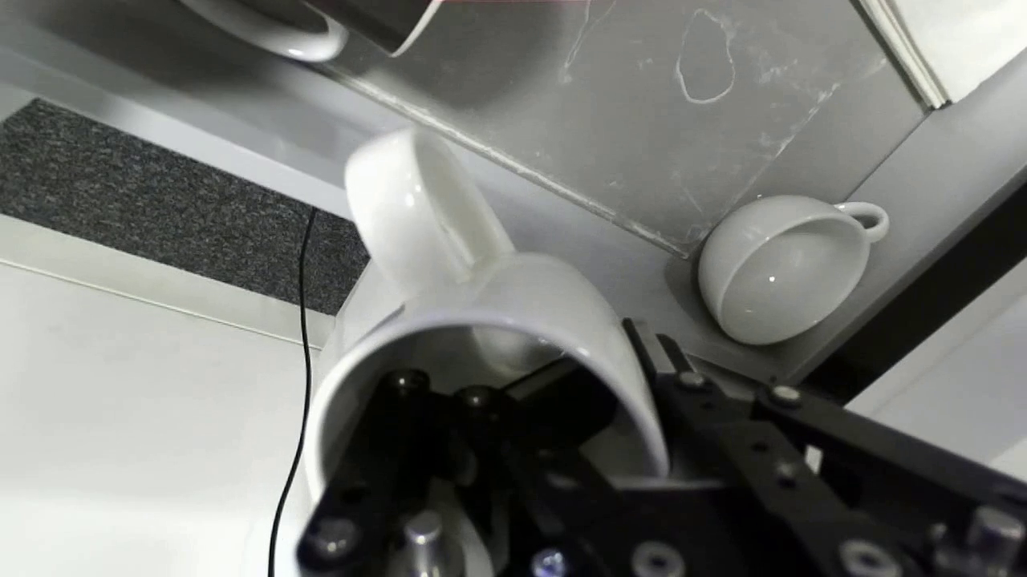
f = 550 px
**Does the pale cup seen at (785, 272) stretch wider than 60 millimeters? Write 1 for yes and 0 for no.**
1

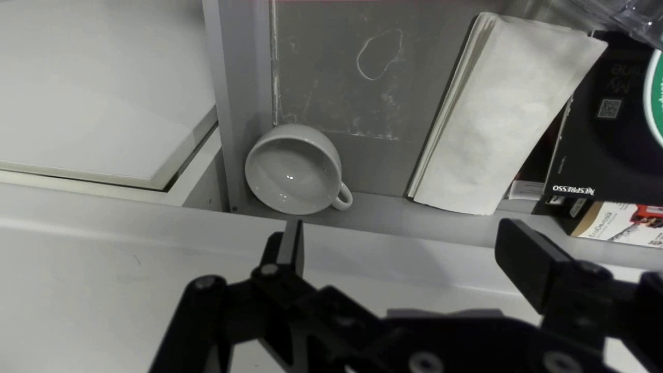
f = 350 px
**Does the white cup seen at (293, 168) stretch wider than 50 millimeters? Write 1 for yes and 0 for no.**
1

